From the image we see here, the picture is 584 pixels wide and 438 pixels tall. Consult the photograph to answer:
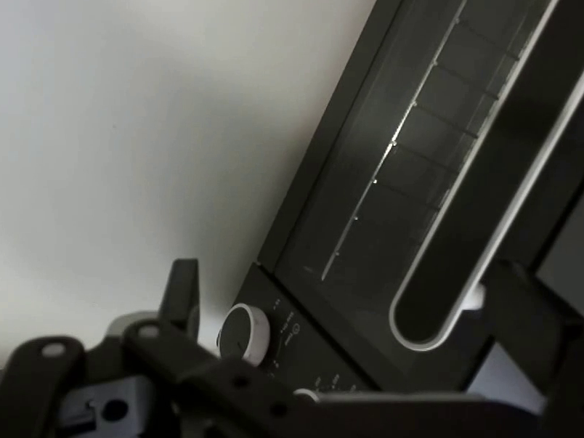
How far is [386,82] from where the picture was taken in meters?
0.33

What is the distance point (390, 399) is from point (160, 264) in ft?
1.00

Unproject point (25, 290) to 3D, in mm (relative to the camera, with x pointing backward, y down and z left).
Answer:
(-353, 50, 183)

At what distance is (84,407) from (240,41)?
0.940 ft

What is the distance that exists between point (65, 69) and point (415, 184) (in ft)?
0.73

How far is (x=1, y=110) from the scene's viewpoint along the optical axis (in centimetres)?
31.0

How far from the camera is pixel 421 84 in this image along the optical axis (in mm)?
312

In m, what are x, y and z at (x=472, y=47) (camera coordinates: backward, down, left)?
(-0.307, -0.096, -0.100)

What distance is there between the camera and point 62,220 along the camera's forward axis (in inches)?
13.59

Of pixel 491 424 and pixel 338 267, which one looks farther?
pixel 338 267

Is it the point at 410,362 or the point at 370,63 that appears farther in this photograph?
the point at 370,63

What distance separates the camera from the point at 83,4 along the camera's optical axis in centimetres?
30.7

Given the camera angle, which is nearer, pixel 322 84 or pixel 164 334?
pixel 164 334

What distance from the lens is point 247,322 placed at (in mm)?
337

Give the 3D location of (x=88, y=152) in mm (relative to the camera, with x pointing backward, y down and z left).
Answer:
(-336, -44, 133)

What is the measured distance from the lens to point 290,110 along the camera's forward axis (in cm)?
37.4

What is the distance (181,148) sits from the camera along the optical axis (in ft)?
1.17

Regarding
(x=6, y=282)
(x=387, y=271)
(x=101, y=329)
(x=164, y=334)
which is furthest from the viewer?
(x=101, y=329)

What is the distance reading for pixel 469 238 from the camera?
20.4 centimetres

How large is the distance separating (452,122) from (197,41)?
0.539ft

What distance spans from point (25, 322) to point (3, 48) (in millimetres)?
185

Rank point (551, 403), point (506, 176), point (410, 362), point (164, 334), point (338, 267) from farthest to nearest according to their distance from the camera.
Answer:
point (338, 267) → point (410, 362) → point (506, 176) → point (164, 334) → point (551, 403)

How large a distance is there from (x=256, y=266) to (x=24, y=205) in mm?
161
